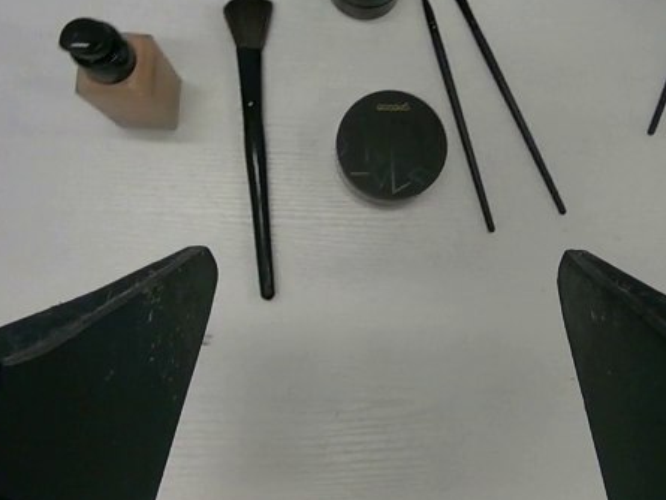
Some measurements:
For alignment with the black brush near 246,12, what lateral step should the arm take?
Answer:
88 millimetres left
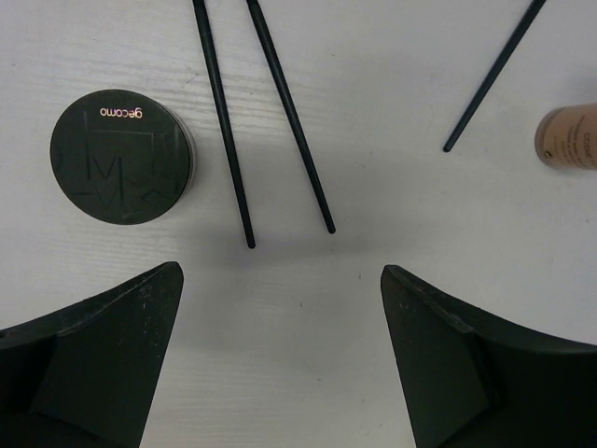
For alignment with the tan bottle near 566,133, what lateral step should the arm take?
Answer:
153 millimetres right
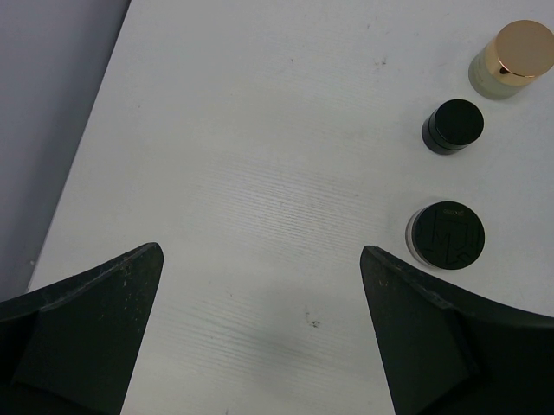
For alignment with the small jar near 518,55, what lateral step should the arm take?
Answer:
221 millimetres right
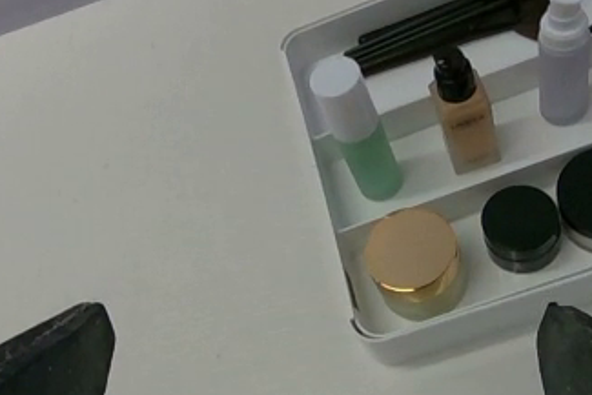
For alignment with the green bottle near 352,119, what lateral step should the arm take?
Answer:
17 millimetres right
